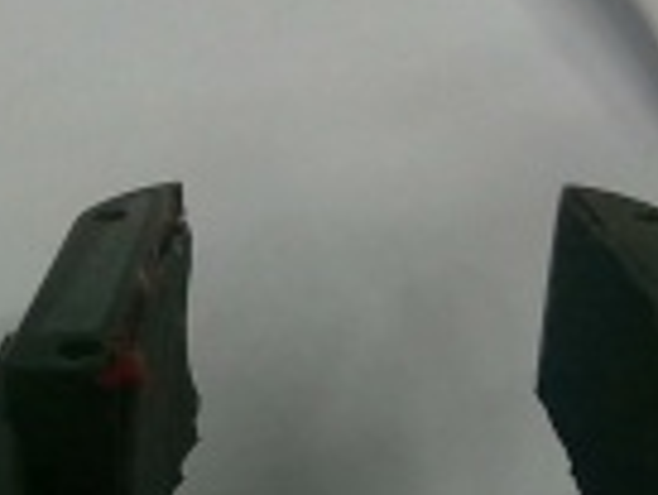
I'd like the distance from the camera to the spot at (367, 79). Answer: 16.5 cm
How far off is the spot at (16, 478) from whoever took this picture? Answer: 7.1 cm
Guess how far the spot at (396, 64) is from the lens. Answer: 16.7 cm
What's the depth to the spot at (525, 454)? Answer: 13.8 cm
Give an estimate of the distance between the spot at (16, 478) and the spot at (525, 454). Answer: 8.3 cm
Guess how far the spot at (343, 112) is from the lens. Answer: 16.1 cm
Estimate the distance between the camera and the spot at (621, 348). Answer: 8.8 cm
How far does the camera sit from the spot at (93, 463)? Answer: 7.6 cm
